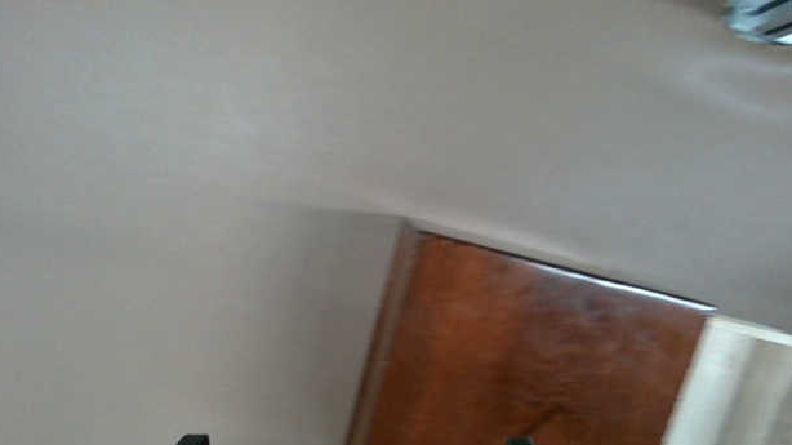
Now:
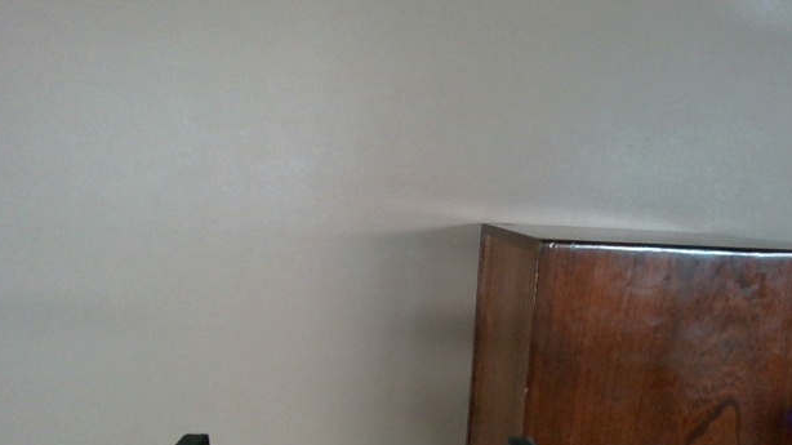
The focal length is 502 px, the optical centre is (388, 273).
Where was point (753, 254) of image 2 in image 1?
[604, 283]
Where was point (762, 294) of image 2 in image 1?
[607, 319]
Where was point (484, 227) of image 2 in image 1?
[401, 219]
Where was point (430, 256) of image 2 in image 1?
[350, 236]
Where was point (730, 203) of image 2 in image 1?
[631, 245]
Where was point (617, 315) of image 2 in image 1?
[477, 312]
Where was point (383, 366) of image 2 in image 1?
[288, 330]
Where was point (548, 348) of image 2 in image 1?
[412, 329]
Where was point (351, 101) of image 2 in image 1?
[304, 77]
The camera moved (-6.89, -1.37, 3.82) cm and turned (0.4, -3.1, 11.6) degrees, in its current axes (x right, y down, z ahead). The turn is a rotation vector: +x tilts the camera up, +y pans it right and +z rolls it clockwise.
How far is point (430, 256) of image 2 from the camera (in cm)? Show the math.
Match in image 1: (350, 236)
Lens distortion: small
Corrected for the turn = (350, 236) rotated by (-0.4, 3.1, -11.6) degrees = (371, 245)
Disparity in x = 371 - 430 = -59 px
Pixels from centre = 371 - 388 = -17 px
Depth = (focal length × move right - pixels from centre × move ahead) / disparity = (502 × (-6.89) - (-17) × 3.82) / (-59) = (-3458.78 - (-64.94)) / (-59) = -3393.84 / (-59) = 57.5 cm
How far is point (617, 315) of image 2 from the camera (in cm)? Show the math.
Match in image 1: (477, 312)
Lens distortion: small
Corrected for the turn = (477, 312) rotated by (-0.4, 3.1, -11.6) degrees = (512, 294)
Disparity in x = 512 - 617 = -105 px
Pixels from centre = 512 - 388 = 124 px
Depth = (focal length × move right - pixels from centre × move ahead) / disparity = (502 × (-6.89) - 124 × 3.82) / (-105) = (-3458.78 - 473.68) / (-105) = -3932.46 / (-105) = 37.5 cm
